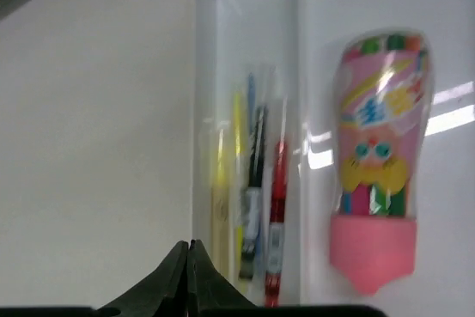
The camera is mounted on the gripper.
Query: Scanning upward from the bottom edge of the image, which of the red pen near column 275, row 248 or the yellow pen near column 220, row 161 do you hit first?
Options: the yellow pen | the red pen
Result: the red pen
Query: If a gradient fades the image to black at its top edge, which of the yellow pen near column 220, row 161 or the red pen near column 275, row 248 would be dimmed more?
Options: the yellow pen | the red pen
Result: the yellow pen
